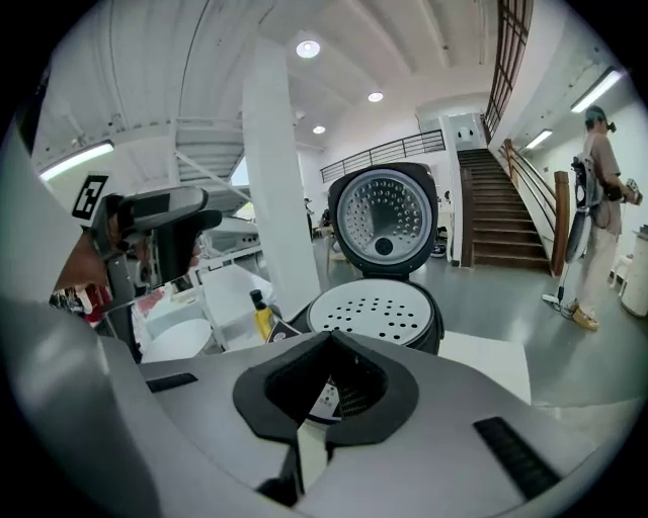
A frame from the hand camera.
The nearer to the camera, of the spot at column 289, row 135 and the spot at column 234, row 288, is the spot at column 289, row 135.
Of the spot at column 301, row 124 and the spot at column 454, row 313, the camera is farther from the spot at column 301, row 124.
From the look of it, the spot at column 369, row 130 is 5.19m from the camera.
The camera's distance to the spot at column 369, row 158 comes out to 5.69m.
In this image, the depth of the spot at column 440, row 214 is roughly 1.89m.
